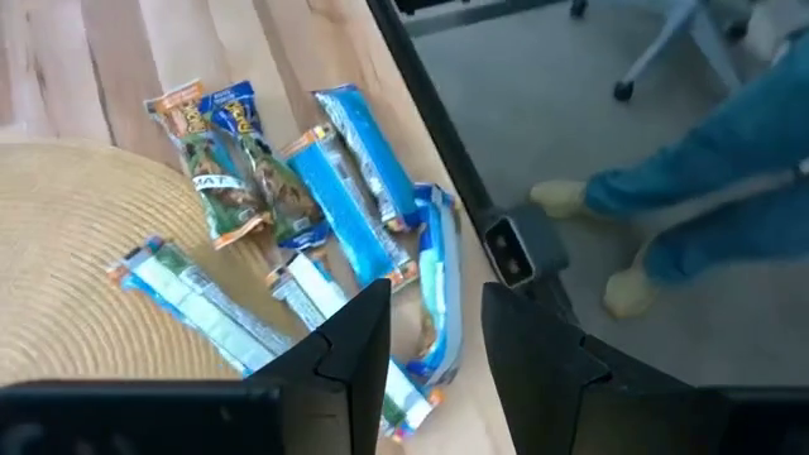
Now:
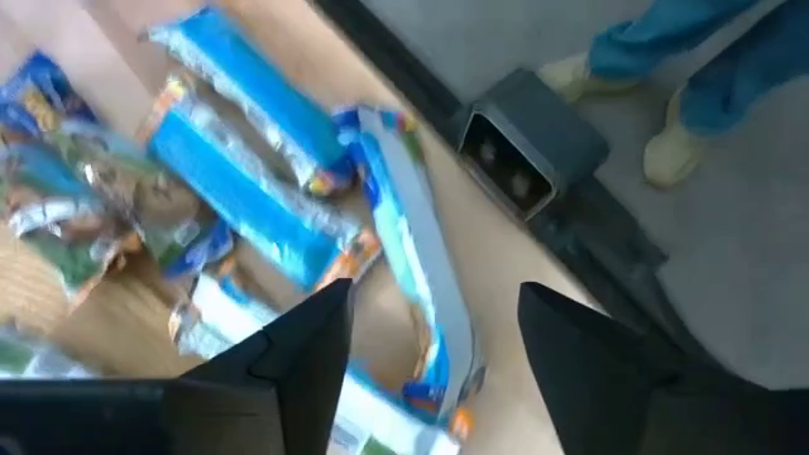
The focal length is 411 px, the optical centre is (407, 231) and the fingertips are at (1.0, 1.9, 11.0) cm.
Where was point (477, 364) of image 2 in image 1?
[456, 364]
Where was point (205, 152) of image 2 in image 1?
[331, 178]
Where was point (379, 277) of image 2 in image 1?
[411, 293]
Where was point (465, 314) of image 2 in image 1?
[460, 331]
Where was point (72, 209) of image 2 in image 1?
[236, 184]
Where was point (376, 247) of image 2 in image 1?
[415, 273]
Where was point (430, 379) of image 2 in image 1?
[427, 361]
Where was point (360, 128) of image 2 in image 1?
[431, 199]
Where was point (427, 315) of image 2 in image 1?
[436, 323]
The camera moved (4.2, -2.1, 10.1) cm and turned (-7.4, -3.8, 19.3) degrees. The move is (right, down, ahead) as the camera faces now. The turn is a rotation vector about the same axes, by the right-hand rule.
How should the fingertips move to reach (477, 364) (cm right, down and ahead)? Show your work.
Match in image 1: (456, 364)
Lens distortion: small
Without the rotation = (456, 364) rotated by (7.4, 3.8, -19.3) degrees = (514, 282)
Shift in y = 282 - 364 = -82 px
Pixels from centre = 282 - 231 = 51 px
Depth = (focal length * move down - pixels from centre * move ahead) / shift = (411 * (-2.1) - 51 * 10.1) / (-82) = (-863.1 - 515.1) / (-82) = -1378.2 / (-82) = 16.8 cm
Right of the camera = (x - centre x) * depth / focal length = (477 - 407) * 16.8 / 411 = 2.9 cm
Down from the camera = (y - centre y) * depth / focal length = (364 - 231) * 16.8 / 411 = 5.4 cm
From the fingertips = (right, down, depth) - fingertips = (2.9, 5.4, 16.8) - (1.0, 1.9, 11.0) = (1.9, 3.5, 5.8) cm
Would closing now pinch that exact spot? no
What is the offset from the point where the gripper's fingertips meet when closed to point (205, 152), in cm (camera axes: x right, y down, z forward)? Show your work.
Match in image 1: (331, 178)
Lens distortion: small
Without the rotation = (331, 178) rotated by (7.4, 3.8, -19.3) degrees = (335, 149)
Shift in x = 335 - 205 = 130 px
Pixels from centre = 335 - 407 = -72 px
Depth = (focal length * move right - pixels from centre * move ahead) / shift = (411 * 4.2 - (-72) * 10.1) / 130 = (1726.2 - (-727.2)) / 130 = 2453.4 / 130 = 18.9 cm
Right of the camera = (x - centre x) * depth / focal length = (205 - 407) * 18.9 / 411 = -9.3 cm
Down from the camera = (y - centre y) * depth / focal length = (152 - 231) * 18.9 / 411 = -3.6 cm
From the fingertips = (right, down, depth) - fingertips = (-9.3, -3.6, 18.9) - (1.0, 1.9, 11.0) = (-10.3, -5.5, 7.9) cm
Would closing now pinch that exact spot? no
